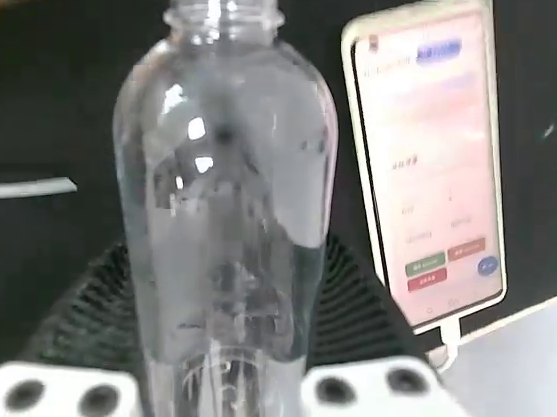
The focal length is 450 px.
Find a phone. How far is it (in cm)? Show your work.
Position in the image: (417, 59)
Edges: (415, 4), (433, 326)
Size in the image = √((433 − 415)² + (326 − 4)²) = 323 px
True size ≈ 17.3 cm
Distance from the camera = focal length × true size ÷ size in the image = 450 × 17.3 ÷ 323 = 24.1 cm
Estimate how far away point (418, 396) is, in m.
0.075
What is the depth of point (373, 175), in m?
0.231
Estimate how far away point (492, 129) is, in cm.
23.9
